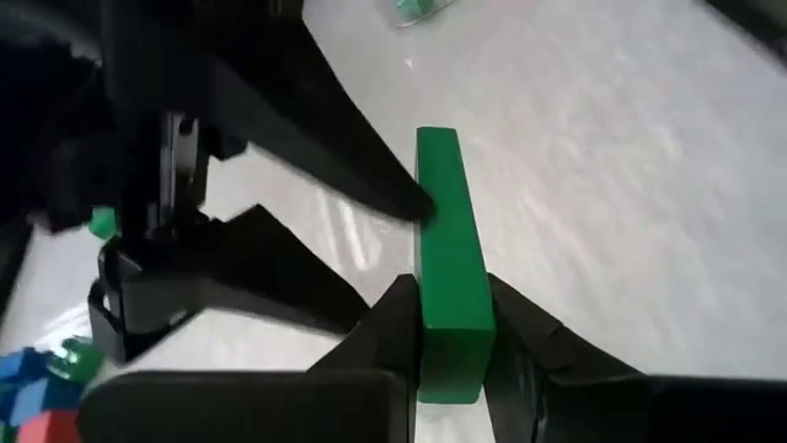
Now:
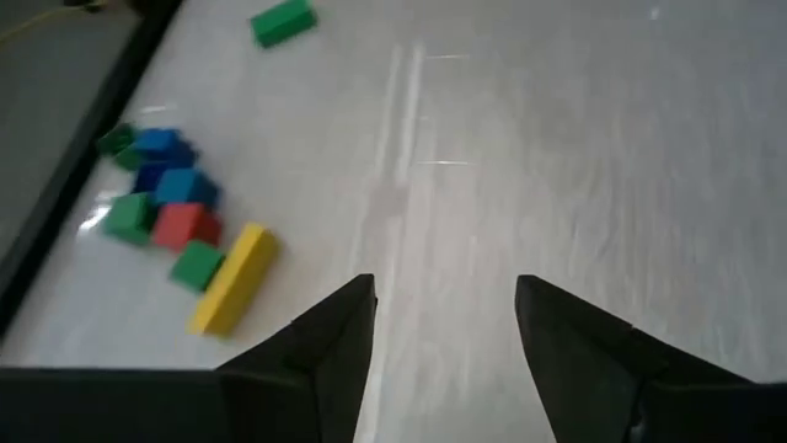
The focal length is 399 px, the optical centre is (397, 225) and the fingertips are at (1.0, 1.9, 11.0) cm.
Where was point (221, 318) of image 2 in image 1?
out of view
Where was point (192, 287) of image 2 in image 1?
out of view
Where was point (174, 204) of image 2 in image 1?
[26, 421]
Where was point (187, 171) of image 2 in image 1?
[38, 383]
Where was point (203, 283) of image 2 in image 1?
out of view
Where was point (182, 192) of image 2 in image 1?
[35, 404]
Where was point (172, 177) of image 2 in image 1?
[25, 395]
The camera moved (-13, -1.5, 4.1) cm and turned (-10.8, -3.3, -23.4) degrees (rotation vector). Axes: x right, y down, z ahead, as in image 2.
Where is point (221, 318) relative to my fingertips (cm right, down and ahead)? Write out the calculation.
Match in image 1: out of view, so can't triangulate
Depth ~ 25.4 cm
Right of the camera = (x - centre x) * depth / focal length = (221 - 397) * 25.4 / 399 = -11.2 cm
Down from the camera = (y - centre y) * depth / focal length = (318 - 225) * 25.4 / 399 = 5.9 cm
From the fingertips = (right, down, depth) - fingertips = (-11.2, 5.9, 25.4) - (1.0, 1.9, 11.0) = (-12.2, 4.0, 14.4) cm
Between the fingers? no
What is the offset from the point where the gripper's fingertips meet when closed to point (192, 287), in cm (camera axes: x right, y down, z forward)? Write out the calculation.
Match in image 1: out of view, so can't triangulate
Depth ~ 25.3 cm
Right of the camera = (x - centre x) * depth / focal length = (192 - 397) * 25.3 / 399 = -13.0 cm
Down from the camera = (y - centre y) * depth / focal length = (287 - 225) * 25.3 / 399 = 3.9 cm
From the fingertips = (right, down, depth) - fingertips = (-13.0, 3.9, 25.3) - (1.0, 1.9, 11.0) = (-14.0, 2.0, 14.3) cm
Between the fingers? no
